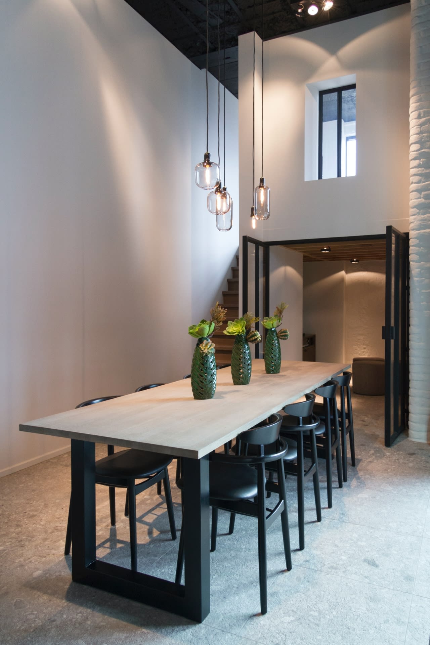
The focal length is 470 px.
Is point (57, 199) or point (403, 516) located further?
point (57, 199)

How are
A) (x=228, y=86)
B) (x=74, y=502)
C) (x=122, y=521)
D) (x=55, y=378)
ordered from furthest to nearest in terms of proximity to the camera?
1. (x=228, y=86)
2. (x=55, y=378)
3. (x=122, y=521)
4. (x=74, y=502)

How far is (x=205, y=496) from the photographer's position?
2.04 m

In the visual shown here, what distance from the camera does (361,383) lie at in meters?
7.24

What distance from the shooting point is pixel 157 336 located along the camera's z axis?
5.98m

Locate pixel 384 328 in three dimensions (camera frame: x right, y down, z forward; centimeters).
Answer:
(163, 5, 452)

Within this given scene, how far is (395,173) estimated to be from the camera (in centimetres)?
518

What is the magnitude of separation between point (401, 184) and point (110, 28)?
11.7 feet

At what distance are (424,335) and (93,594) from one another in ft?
12.6

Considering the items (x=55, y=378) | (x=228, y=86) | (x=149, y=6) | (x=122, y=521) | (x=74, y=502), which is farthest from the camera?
(x=228, y=86)

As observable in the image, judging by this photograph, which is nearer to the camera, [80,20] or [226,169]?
[80,20]

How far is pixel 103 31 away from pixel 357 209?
11.0ft

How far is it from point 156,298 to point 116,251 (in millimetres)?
976

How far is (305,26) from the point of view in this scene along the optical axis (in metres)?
5.92

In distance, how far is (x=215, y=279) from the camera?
7.61 m

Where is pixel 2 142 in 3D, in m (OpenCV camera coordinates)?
(-1.73, -1.46, 3.79)

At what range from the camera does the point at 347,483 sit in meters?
3.63

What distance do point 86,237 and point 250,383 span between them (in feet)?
7.93

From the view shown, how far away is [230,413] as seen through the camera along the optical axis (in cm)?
242

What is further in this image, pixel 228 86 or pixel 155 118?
pixel 228 86

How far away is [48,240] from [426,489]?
3.76 m

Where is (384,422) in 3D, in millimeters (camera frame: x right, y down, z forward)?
(1724, 1011, 4750)

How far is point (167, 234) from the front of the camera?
243 inches
